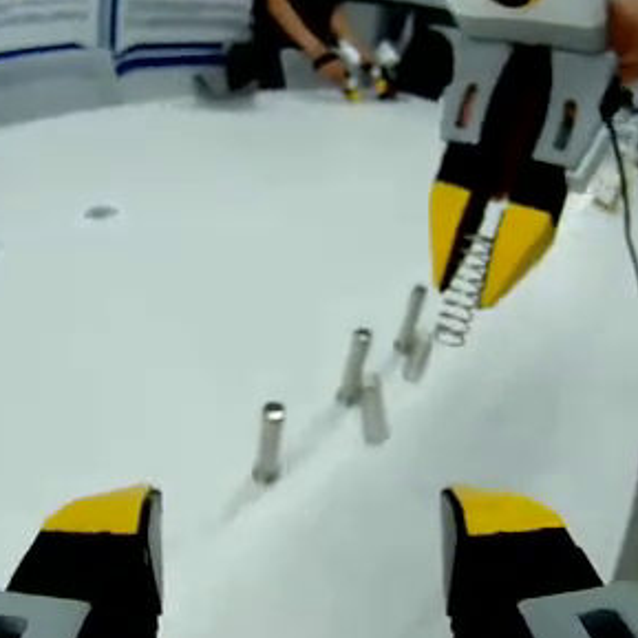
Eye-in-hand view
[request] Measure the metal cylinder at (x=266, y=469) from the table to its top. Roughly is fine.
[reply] 58 mm
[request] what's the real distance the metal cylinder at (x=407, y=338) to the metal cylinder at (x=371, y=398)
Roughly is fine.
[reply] 67 mm
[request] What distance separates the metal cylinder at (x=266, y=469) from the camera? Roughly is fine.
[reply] 241 mm
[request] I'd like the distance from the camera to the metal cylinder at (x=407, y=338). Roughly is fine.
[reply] 362 mm
